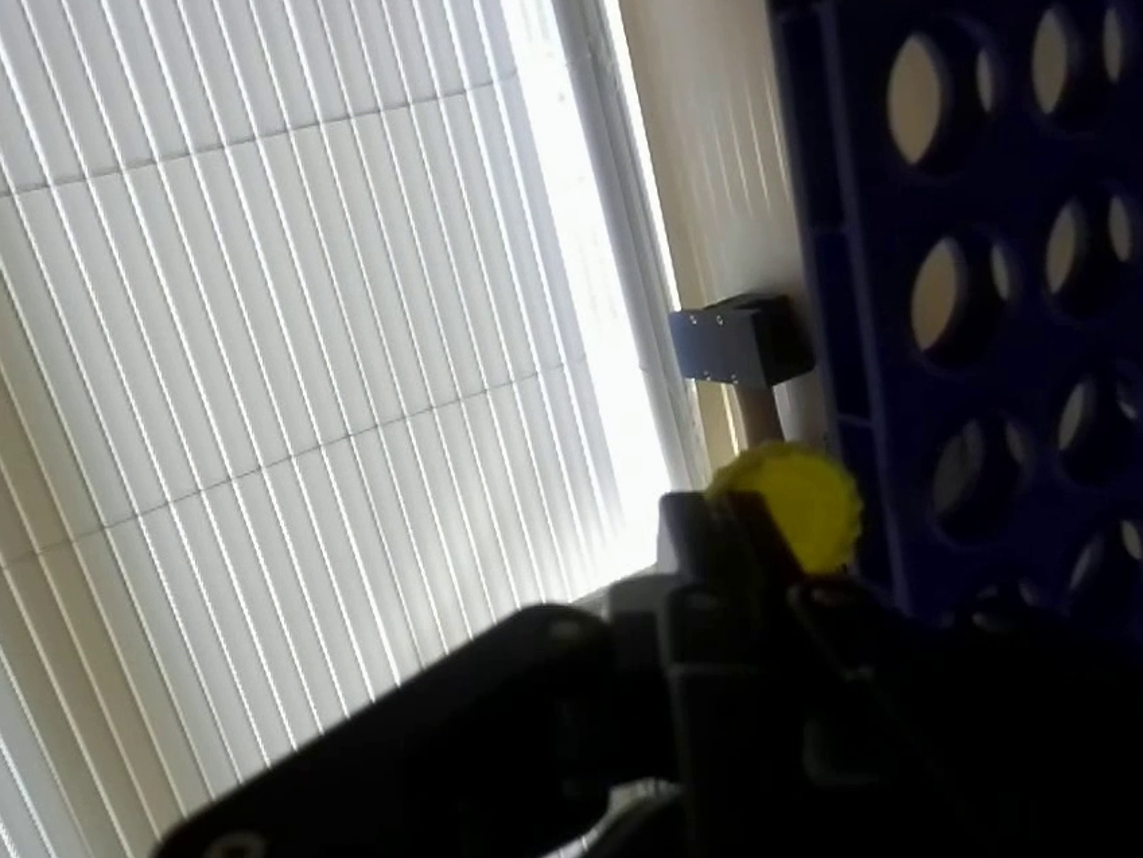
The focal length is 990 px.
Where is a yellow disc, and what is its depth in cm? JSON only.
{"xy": [807, 489], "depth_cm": 16.8}
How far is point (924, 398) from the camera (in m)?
0.17
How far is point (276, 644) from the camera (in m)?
0.69
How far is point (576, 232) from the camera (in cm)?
72.0
